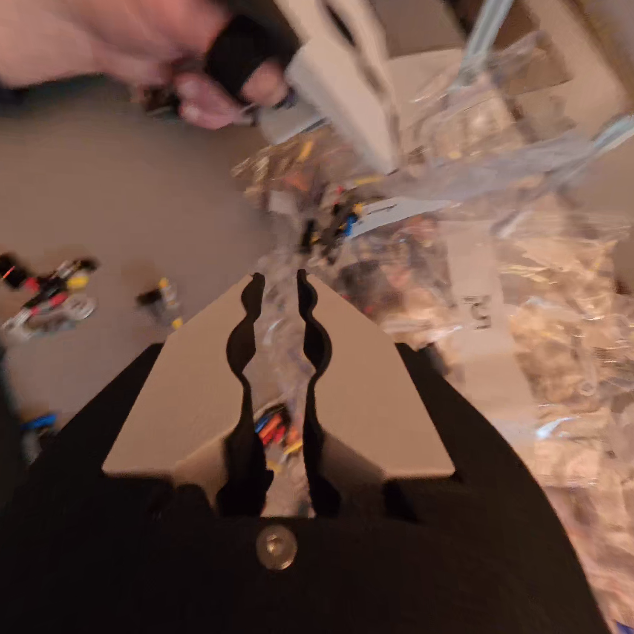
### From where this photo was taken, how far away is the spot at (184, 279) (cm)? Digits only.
25

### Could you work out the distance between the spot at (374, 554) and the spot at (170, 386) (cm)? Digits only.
5

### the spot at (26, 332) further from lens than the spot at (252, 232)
no

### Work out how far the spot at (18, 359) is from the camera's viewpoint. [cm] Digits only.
21

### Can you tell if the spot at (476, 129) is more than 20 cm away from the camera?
yes

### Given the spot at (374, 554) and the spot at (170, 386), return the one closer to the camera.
spot at (374, 554)

